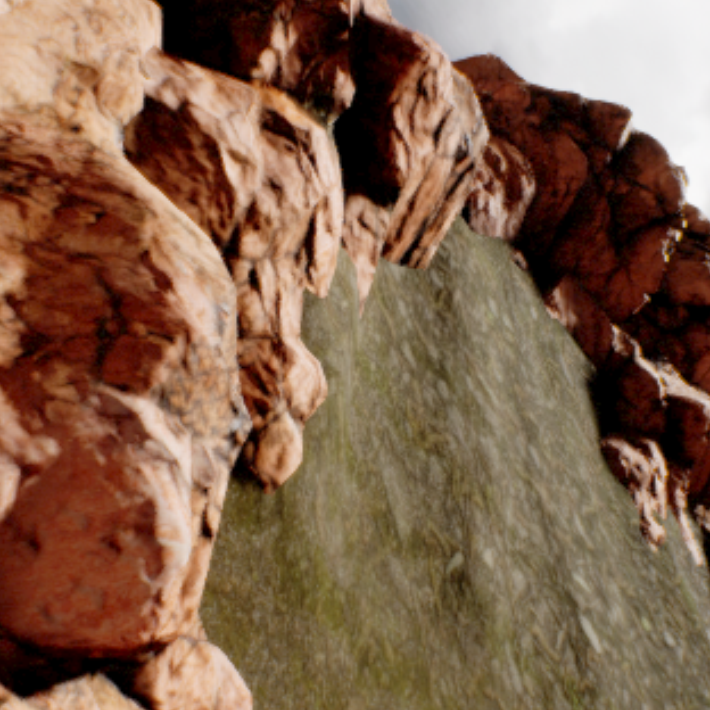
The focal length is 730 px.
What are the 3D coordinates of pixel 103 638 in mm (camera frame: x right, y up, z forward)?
(-2569, -2924, 7549)

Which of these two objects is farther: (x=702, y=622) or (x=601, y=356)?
(x=601, y=356)

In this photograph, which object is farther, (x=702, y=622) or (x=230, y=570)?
(x=702, y=622)

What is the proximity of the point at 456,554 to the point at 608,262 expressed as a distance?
28.2 metres

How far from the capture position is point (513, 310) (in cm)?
3480

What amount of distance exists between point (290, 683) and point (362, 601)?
10.7ft

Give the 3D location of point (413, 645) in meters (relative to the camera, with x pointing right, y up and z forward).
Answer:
(1.46, -7.09, 17.57)

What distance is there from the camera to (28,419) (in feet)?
26.2

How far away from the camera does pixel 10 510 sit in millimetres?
7613

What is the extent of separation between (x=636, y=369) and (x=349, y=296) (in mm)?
28917

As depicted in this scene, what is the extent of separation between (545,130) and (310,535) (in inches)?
1366

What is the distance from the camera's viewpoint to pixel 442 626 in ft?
62.5

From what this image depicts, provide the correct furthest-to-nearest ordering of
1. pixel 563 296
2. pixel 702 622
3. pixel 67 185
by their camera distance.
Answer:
pixel 563 296 → pixel 702 622 → pixel 67 185

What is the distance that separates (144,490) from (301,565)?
7.24 meters

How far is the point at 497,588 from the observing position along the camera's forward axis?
71.4ft

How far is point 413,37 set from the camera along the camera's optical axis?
20345mm

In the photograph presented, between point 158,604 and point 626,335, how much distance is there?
4169cm

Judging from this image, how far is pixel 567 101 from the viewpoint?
4392 centimetres

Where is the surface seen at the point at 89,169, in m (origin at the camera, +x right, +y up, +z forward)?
(-3.69, 2.59, 10.44)

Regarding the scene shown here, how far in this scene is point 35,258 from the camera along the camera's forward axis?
8.97m

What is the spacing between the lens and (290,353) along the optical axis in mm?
15255

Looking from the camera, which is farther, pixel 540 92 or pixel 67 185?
pixel 540 92

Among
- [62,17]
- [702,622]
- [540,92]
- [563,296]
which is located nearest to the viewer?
[62,17]
